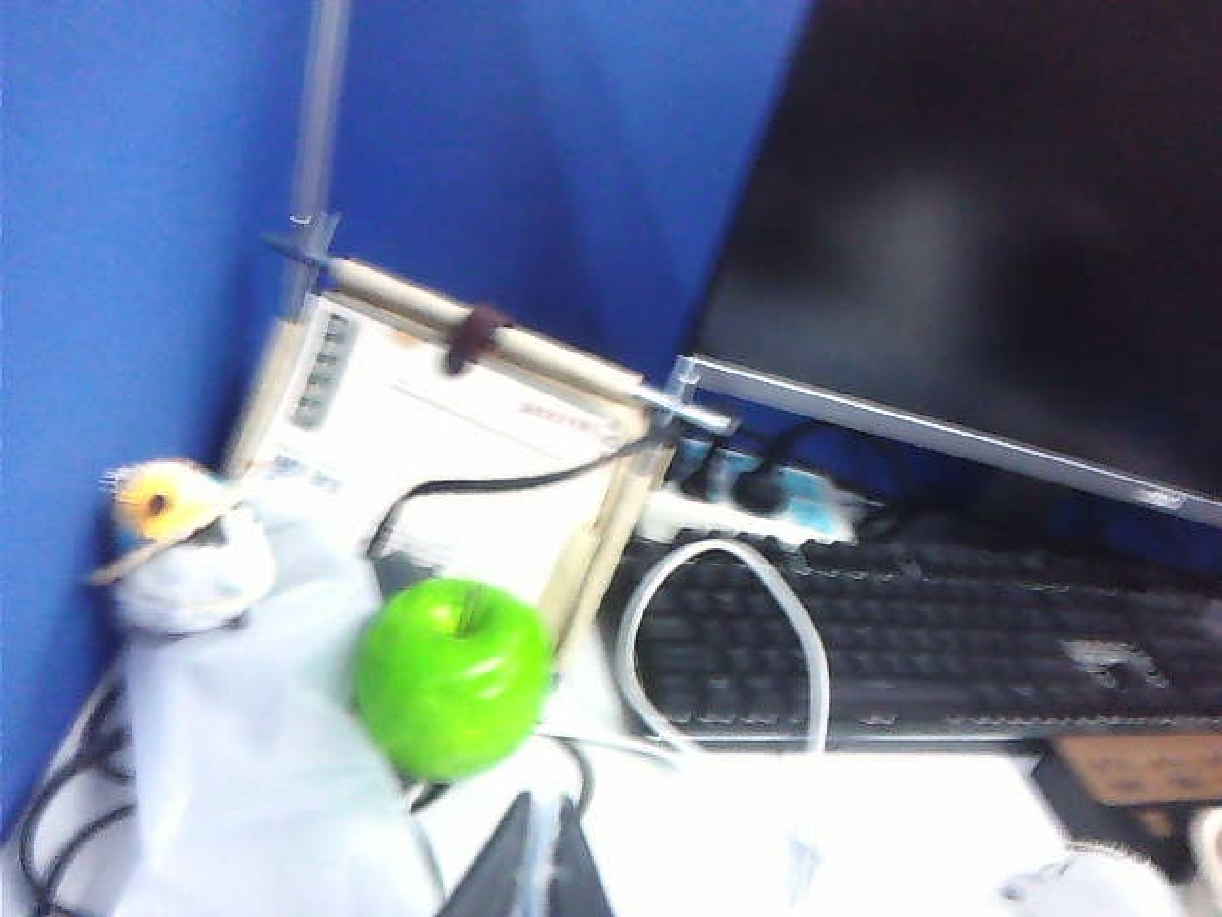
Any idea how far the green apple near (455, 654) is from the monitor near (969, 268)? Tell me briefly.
~32 centimetres

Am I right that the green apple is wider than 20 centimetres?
nope

